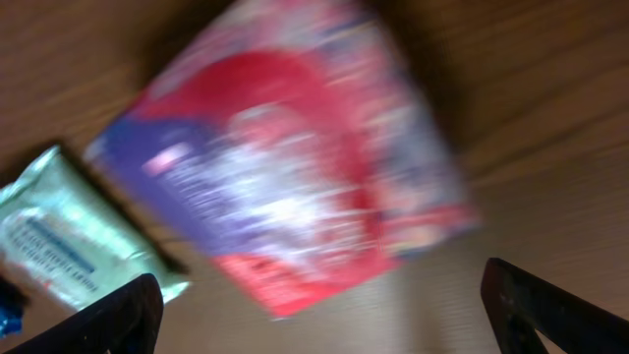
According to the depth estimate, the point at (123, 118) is 12.2 centimetres from the camera.
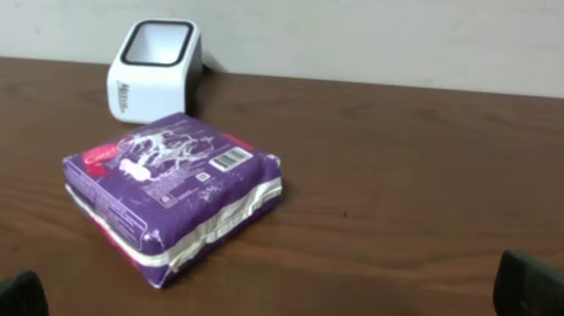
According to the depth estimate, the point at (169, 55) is 48.1 centimetres from the camera.
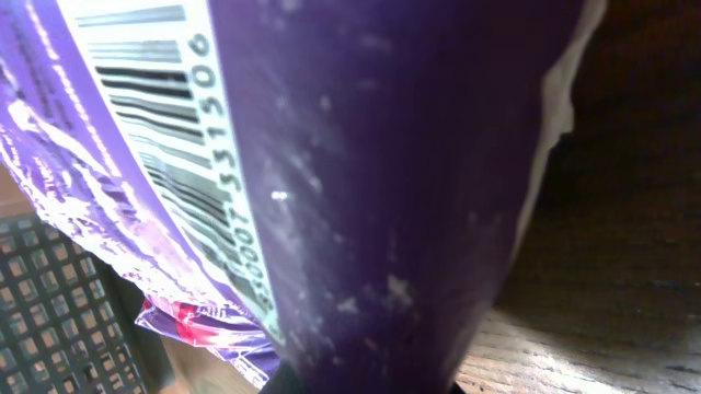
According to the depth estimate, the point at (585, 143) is 6.3 centimetres from the camera.
